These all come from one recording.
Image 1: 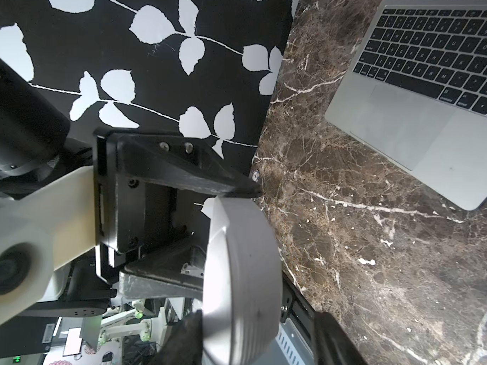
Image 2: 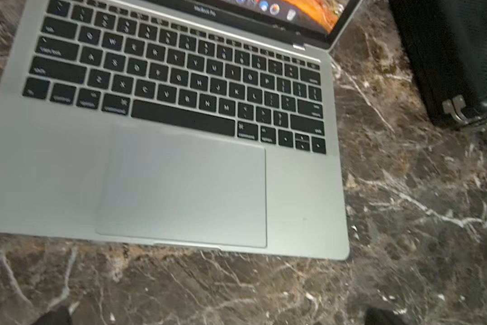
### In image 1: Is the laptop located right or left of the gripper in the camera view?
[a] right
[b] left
a

